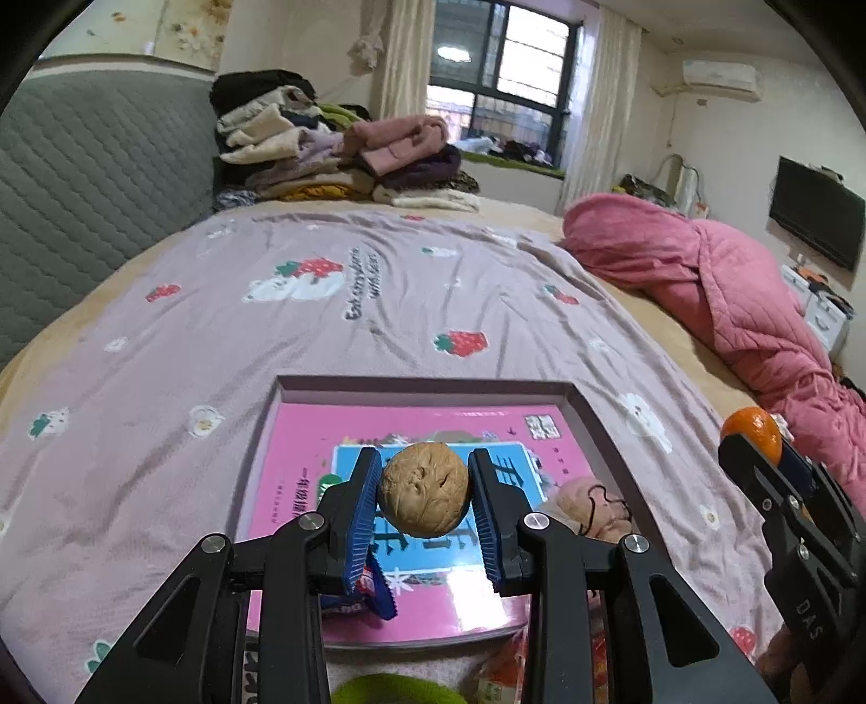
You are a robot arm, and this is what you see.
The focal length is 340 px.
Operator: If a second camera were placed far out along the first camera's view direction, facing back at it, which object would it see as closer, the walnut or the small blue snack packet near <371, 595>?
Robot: the small blue snack packet
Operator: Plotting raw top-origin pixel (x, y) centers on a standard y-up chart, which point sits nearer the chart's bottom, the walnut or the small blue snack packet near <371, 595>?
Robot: the walnut
